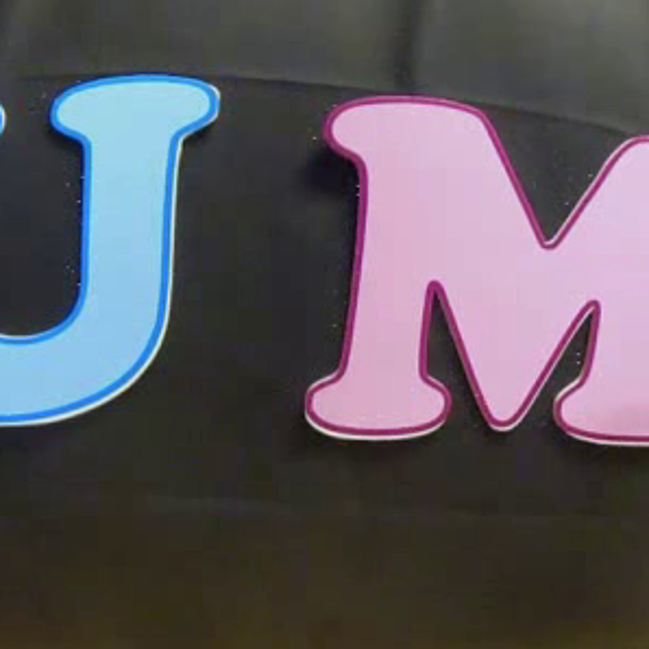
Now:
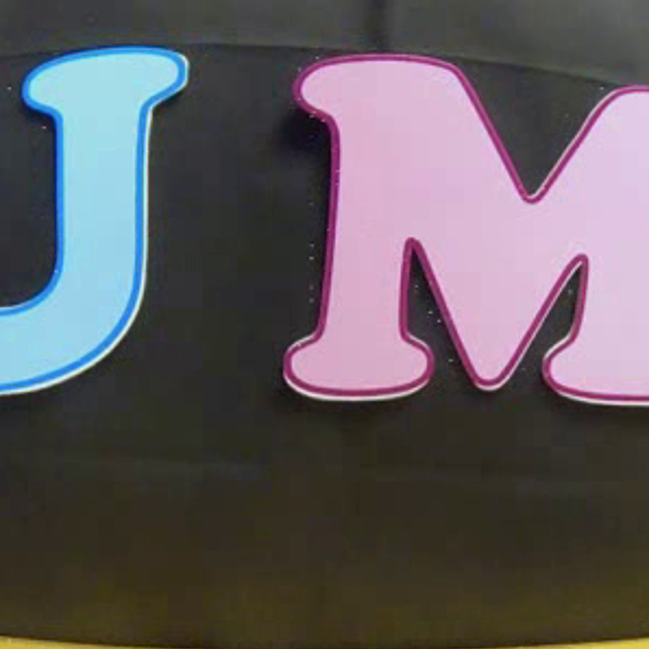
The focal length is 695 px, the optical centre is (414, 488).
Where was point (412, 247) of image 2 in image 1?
[434, 288]
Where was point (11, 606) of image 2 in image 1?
[12, 638]
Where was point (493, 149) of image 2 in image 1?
[513, 194]
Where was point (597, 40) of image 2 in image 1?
[614, 87]
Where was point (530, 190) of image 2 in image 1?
[547, 236]
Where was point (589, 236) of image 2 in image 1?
[601, 282]
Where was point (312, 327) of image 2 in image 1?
[334, 366]
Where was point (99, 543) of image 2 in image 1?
[107, 575]
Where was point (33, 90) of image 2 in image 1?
[62, 114]
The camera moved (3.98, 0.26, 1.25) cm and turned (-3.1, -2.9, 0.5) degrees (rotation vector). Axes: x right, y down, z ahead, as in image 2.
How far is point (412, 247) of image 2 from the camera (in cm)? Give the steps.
In image 1: (434, 288)
Lens distortion: too large to triangulate
Depth ~ 48.3 cm
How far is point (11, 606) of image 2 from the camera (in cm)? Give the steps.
In image 1: (12, 638)
Lens distortion: too large to triangulate
Depth ~ 61.8 cm
